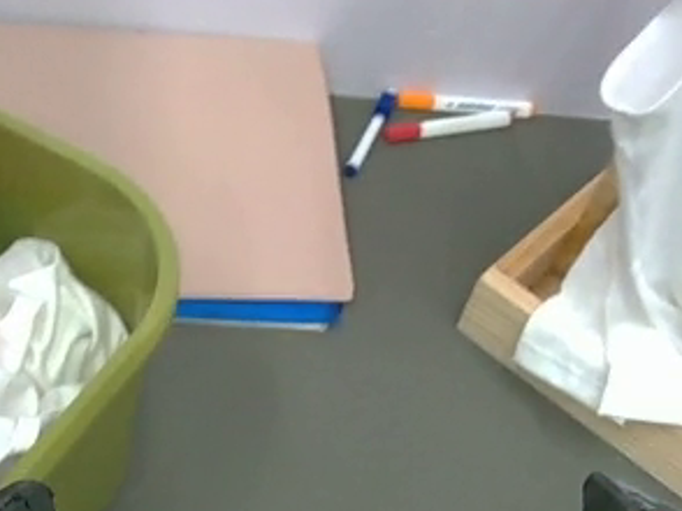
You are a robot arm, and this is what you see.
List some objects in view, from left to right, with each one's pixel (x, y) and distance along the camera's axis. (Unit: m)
1. whiteboard marker: [411, 101]; 0.748 m
2. whiteboard marker: [479, 121]; 0.743 m

